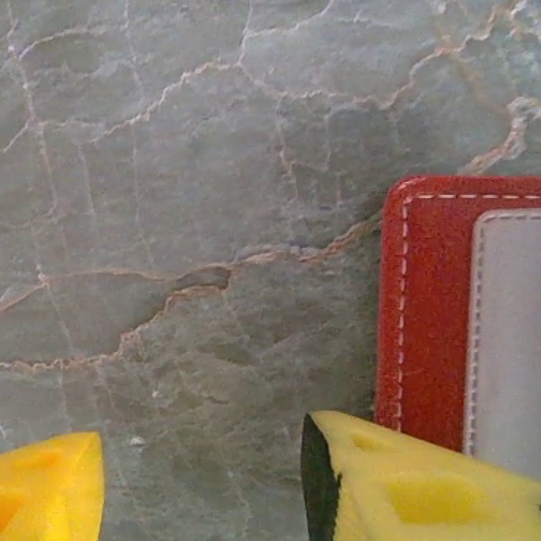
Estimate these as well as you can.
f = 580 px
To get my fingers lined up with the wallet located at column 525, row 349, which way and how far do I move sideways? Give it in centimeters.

right 5.2

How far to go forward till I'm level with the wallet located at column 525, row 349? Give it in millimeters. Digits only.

7

